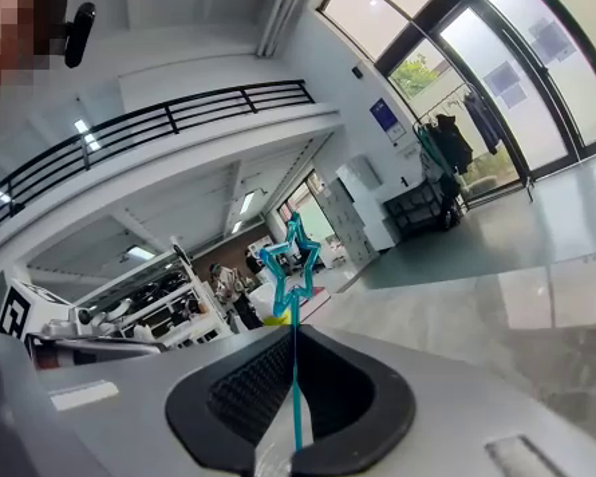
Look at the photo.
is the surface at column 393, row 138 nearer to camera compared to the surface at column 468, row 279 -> No
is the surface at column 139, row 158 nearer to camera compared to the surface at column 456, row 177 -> Yes
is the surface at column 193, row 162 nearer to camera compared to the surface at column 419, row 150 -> Yes
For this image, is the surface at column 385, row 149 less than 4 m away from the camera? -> Yes
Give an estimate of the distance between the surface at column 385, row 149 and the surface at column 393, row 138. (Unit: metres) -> About 0.23 m
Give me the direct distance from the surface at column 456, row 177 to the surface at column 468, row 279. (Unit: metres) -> About 2.93 m
